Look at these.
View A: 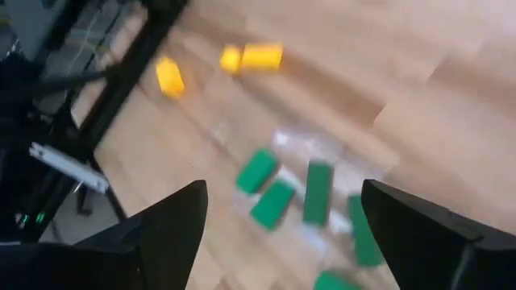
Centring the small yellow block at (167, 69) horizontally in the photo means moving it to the right.
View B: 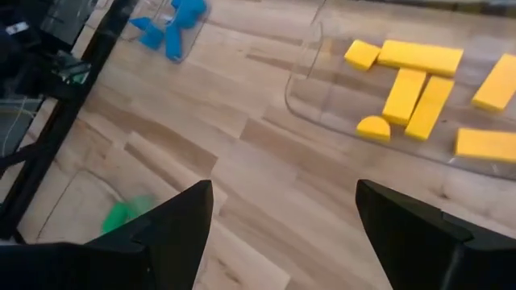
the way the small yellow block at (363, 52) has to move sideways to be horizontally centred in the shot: left.
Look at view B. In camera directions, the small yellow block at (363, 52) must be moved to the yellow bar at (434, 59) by 7.4 cm right, 2.0 cm down and 3.6 cm back.
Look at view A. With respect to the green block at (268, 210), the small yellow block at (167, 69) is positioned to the left in the frame.
